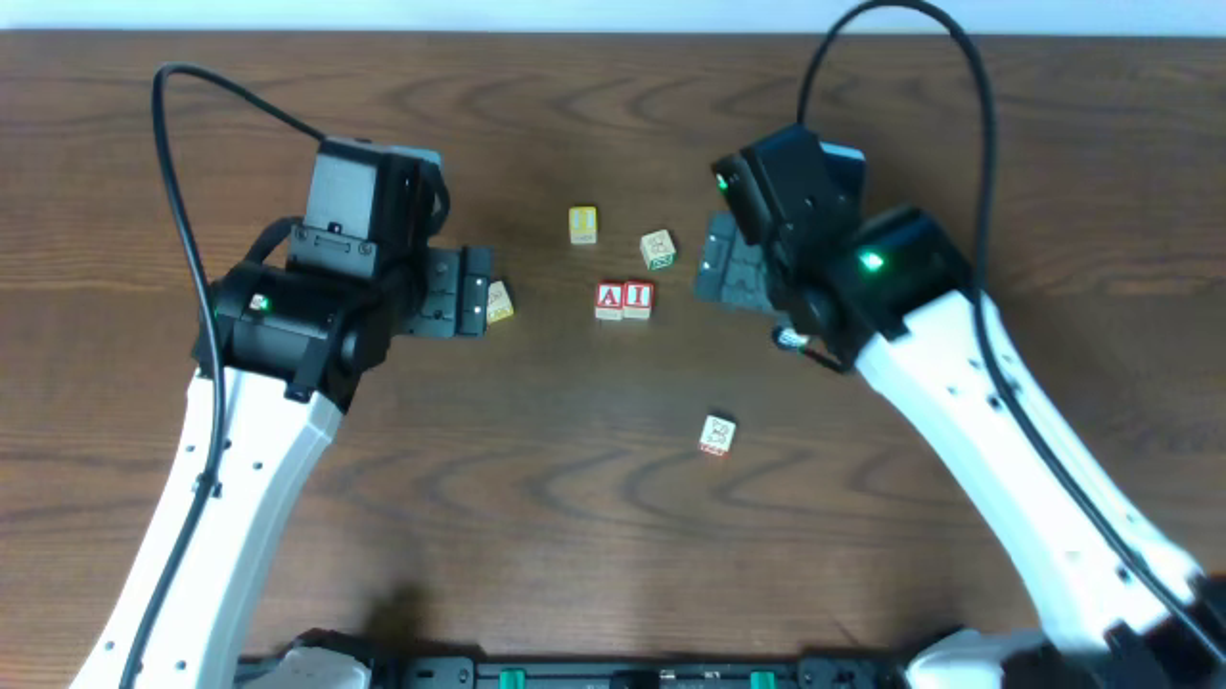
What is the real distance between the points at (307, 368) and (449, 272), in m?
0.199
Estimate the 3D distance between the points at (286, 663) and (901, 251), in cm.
50.8
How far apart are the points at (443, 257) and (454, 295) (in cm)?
2.8
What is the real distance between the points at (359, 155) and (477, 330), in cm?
19.5
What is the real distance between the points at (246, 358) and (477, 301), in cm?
22.9
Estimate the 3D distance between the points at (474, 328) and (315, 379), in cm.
22.3
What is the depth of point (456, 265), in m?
0.620
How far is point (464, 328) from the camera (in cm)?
65.1
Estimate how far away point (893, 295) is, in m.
0.452
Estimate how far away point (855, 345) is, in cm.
47.5
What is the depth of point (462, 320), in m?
0.650
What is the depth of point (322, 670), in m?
0.633
